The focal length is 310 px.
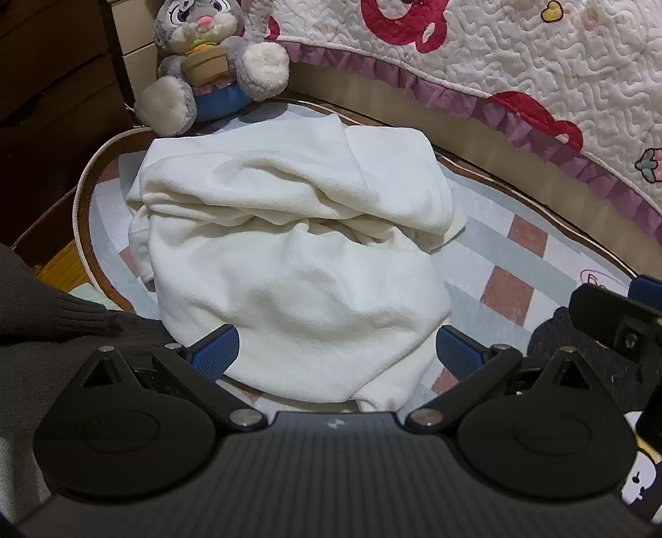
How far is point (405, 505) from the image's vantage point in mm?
37

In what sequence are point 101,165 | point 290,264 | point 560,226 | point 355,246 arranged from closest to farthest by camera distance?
point 290,264 < point 355,246 < point 101,165 < point 560,226

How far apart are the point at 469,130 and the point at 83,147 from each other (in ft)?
2.183

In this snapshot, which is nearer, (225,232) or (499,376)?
(499,376)

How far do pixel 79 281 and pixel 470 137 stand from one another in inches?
28.30

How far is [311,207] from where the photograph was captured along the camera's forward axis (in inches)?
11.19

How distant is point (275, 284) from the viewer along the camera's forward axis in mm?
256

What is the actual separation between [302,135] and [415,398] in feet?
1.084

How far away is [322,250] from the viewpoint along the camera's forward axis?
277mm

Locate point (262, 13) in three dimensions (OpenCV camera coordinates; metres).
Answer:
(-0.158, -0.536, 0.516)

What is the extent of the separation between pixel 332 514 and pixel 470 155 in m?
0.597

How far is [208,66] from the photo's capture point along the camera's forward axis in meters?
0.471

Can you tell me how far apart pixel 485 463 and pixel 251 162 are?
0.297 m

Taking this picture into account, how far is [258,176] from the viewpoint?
28.4cm

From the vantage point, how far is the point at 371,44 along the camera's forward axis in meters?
0.488

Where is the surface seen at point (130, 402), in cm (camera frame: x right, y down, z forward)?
(-4.9, 3.5, 5.6)

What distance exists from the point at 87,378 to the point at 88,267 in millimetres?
413

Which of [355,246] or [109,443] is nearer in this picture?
[109,443]

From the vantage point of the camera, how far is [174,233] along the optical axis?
0.294 m

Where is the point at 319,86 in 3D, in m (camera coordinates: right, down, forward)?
(-0.034, -0.397, 0.649)

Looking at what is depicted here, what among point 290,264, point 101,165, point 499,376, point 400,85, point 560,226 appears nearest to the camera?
point 499,376

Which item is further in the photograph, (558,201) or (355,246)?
(558,201)

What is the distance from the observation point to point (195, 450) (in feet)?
0.153
